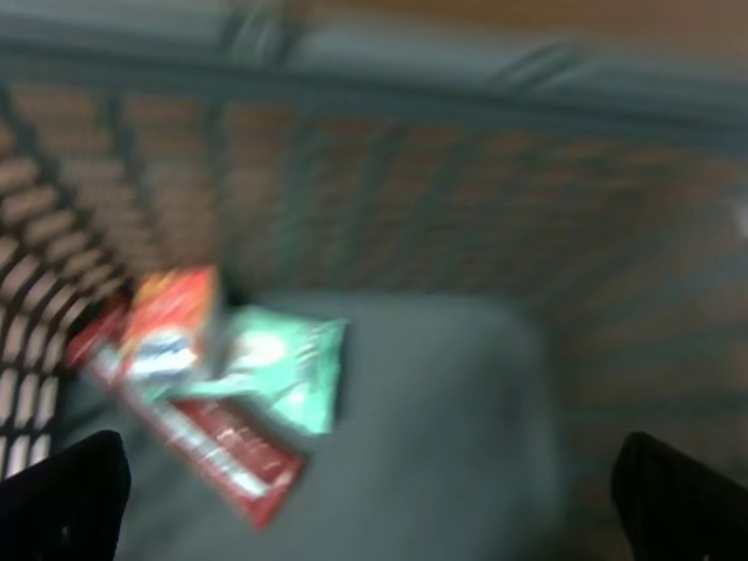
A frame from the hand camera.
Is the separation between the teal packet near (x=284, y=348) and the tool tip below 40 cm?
Yes
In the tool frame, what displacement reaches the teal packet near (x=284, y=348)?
Left 5.8 cm, then down 12.4 cm, then forward 22.4 cm
